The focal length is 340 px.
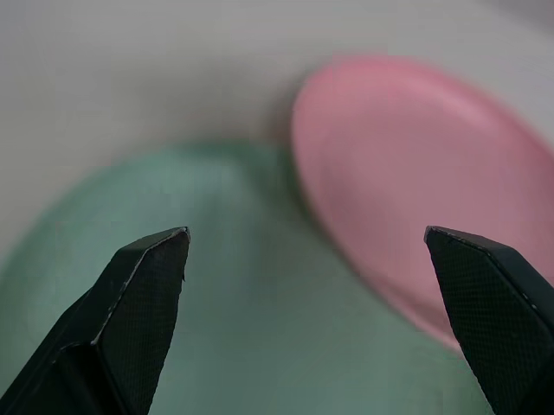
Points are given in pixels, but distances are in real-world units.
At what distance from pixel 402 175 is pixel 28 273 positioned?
7.87 inches

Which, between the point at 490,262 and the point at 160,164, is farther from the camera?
the point at 160,164

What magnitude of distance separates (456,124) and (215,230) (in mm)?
195

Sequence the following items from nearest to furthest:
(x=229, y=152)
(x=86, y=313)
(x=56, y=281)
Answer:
(x=86, y=313) → (x=56, y=281) → (x=229, y=152)

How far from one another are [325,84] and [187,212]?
0.12 metres

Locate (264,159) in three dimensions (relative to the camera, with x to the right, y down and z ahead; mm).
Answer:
(-7, -27, 192)

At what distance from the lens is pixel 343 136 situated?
0.22 m

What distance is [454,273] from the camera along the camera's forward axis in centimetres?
8.9

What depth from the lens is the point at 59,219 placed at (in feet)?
0.49

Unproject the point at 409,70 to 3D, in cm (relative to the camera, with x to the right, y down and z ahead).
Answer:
(9.4, -9.9, 24.5)

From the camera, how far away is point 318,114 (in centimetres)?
21.0

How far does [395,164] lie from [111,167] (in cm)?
16.6

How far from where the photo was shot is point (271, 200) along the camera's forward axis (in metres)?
0.18

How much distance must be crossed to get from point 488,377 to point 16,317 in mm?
152

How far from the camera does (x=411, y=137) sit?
9.28 inches

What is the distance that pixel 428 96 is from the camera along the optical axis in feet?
0.83

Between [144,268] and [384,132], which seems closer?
[144,268]

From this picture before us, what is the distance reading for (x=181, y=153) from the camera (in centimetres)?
18.1

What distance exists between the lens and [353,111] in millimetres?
225

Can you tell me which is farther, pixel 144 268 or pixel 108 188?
pixel 108 188

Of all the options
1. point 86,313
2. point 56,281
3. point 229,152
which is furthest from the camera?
point 229,152

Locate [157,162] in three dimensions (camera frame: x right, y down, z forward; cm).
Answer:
(-6.0, -2.3, 17.5)
